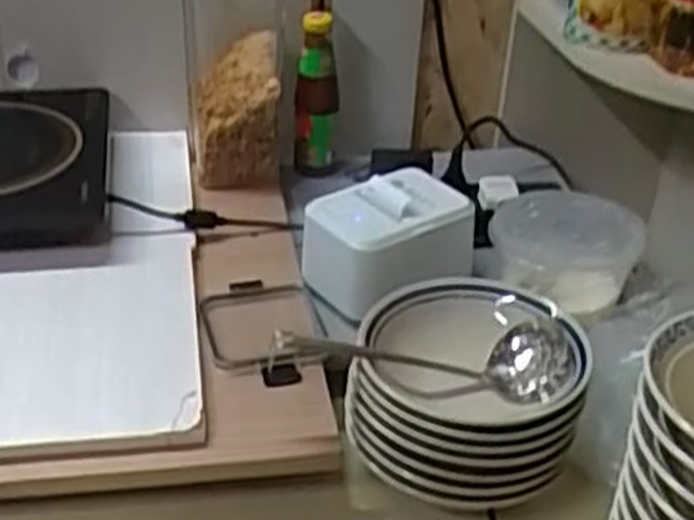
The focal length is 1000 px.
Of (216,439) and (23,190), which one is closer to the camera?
(216,439)

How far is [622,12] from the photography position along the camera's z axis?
3.202 feet

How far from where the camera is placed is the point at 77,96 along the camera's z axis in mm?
1166

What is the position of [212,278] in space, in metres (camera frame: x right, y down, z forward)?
(-0.128, 0.018, 0.947)

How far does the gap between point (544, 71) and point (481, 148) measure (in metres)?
0.116

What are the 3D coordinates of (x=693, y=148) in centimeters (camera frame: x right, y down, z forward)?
(41.6, -13.5, 122.5)

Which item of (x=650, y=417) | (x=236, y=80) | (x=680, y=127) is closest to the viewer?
(x=650, y=417)

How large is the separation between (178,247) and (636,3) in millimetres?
504

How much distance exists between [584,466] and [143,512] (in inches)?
14.18

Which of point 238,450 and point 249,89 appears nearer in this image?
point 238,450

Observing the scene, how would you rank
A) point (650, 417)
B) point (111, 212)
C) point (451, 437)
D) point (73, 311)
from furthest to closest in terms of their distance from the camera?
point (111, 212) → point (73, 311) → point (451, 437) → point (650, 417)

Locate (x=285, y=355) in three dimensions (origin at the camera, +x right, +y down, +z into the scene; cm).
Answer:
(-5.1, 7.9, 83.1)

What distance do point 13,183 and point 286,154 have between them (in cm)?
30.0

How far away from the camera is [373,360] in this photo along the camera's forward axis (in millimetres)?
767

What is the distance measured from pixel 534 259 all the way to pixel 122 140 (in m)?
0.530

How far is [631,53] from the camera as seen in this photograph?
1.006 meters

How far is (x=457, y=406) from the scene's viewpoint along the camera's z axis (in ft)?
2.587

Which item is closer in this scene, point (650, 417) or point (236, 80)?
point (650, 417)

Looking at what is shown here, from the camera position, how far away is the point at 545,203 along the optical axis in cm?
95.1

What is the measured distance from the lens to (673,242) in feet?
4.332

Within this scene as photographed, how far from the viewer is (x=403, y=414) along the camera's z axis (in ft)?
2.479

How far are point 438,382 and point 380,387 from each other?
53 mm

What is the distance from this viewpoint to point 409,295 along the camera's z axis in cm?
84.7
